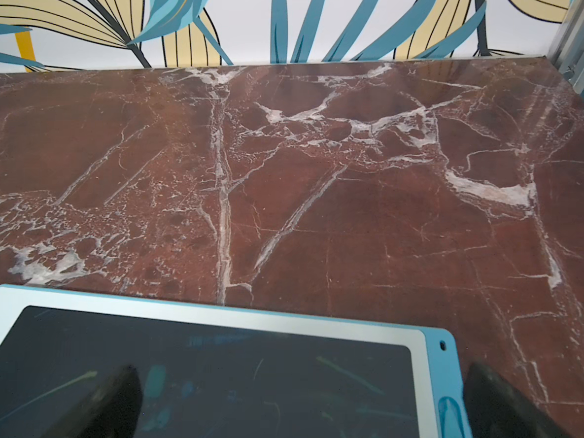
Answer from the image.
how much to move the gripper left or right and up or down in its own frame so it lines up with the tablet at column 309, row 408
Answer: The gripper should go 0.004 m right and 0.077 m down.
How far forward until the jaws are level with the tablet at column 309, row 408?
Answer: Something like 0.041 m.
